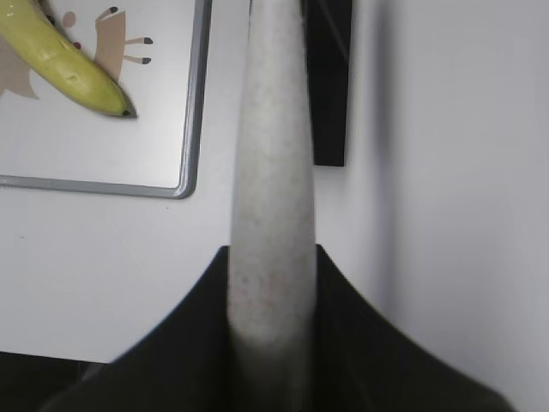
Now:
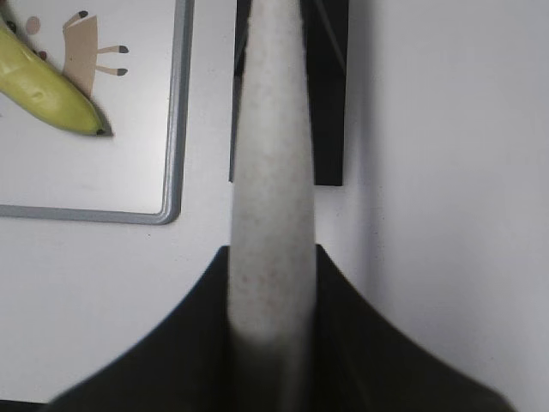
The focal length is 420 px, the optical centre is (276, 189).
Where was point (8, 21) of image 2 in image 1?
[47, 15]
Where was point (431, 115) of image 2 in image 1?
[426, 101]
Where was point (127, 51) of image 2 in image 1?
[151, 42]
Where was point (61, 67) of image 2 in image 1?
[93, 56]
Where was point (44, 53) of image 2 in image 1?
[78, 44]
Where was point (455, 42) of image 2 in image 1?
[450, 35]
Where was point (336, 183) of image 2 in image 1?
[339, 164]
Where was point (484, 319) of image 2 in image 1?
[475, 291]
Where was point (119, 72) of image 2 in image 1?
[144, 61]
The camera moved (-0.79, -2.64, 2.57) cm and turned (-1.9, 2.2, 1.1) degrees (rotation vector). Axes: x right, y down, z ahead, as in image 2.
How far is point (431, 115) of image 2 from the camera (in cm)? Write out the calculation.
Same point in image 1: (426, 101)
Lens distortion: small
Corrected for the turn = (426, 101) rotated by (1.9, -2.2, -1.1) degrees = (407, 85)
Shift in y = 85 - 115 = -30 px
Pixels from centre = 85 - 189 = -104 px
Depth = (focal length × move down - pixels from centre × move ahead) / shift = (420 × (-2.64) - (-104) × 2.57) / (-30) = (-1108.8 - (-267.28)) / (-30) = -841.52 / (-30) = 28.1 cm
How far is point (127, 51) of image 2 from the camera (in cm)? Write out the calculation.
Same point in image 1: (151, 42)
Lens distortion: small
Corrected for the turn = (151, 42) rotated by (1.9, -2.2, -1.1) degrees = (129, 27)
Shift in y = 27 - 51 = -24 px
Pixels from centre = 27 - 189 = -162 px
Depth = (focal length × move down - pixels from centre × move ahead) / shift = (420 × (-2.64) - (-162) × 2.57) / (-24) = (-1108.8 - (-416.34)) / (-24) = -692.46 / (-24) = 28.9 cm
